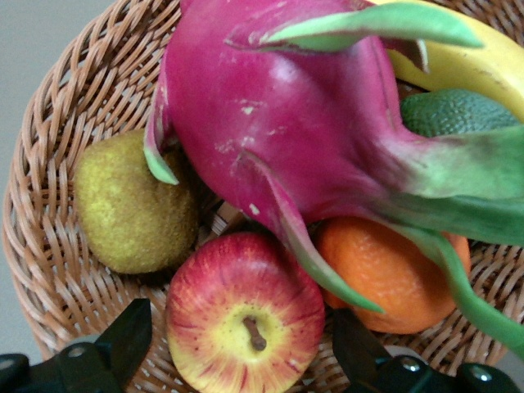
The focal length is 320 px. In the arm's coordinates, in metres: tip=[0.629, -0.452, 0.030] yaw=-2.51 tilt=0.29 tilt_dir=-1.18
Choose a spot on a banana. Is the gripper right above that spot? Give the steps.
Banana: pixel (490, 70)
Spot straight below the gripper: (244, 320)
Gap right in the picture: about 0.132 m
Gap up in the picture: about 0.129 m
Picture right, in the arm's axes = (cos(yaw), sin(yaw)) = (cos(-2.51), sin(-2.51)) = (-0.807, -0.590)
Picture up, in the arm's axes = (-sin(yaw), cos(yaw)) = (0.590, -0.807)
Move = gap right * picture right + gap up * picture up = 0.132 * (-0.807, -0.590) + 0.129 * (0.590, -0.807) = (-0.030, -0.182) m
Target = tip + move = (0.629, -0.452) + (-0.030, -0.182) = (0.599, -0.634) m
Length of the move = sqrt((-0.030)^2 + (-0.182)^2) = 0.184 m
Lined up (within 0.02 m)? 0.184 >= 0.02, so no
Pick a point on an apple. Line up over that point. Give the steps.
Apple: pixel (246, 317)
Spot straight below the gripper: (244, 320)
Gap right in the picture: about 0.001 m
Gap up in the picture: about 0.008 m
Picture right, in the arm's axes = (cos(yaw), sin(yaw)) = (cos(-2.51), sin(-2.51)) = (-0.807, -0.590)
Picture up, in the arm's axes = (-sin(yaw), cos(yaw)) = (0.590, -0.807)
Move = gap right * picture right + gap up * picture up = 0.001 * (-0.807, -0.590) + 0.008 * (0.590, -0.807) = (0.004, -0.007) m
Target = tip + move = (0.629, -0.452) + (0.004, -0.007) = (0.633, -0.459) m
Length of the move = sqrt(0.004^2 + (-0.007)^2) = 0.008 m
Lined up before moving (within 0.02 m)? 0.008 < 0.02, so yes
